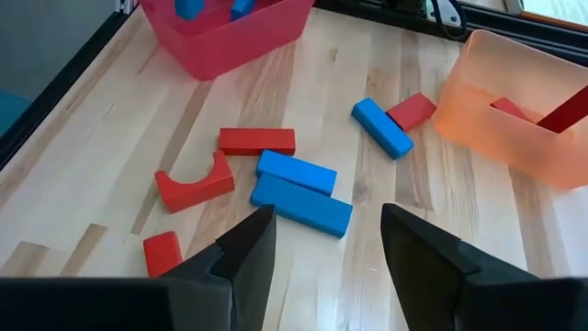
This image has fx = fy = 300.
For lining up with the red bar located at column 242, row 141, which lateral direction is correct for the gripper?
Left.

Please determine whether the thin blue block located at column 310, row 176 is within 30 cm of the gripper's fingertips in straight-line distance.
Yes.

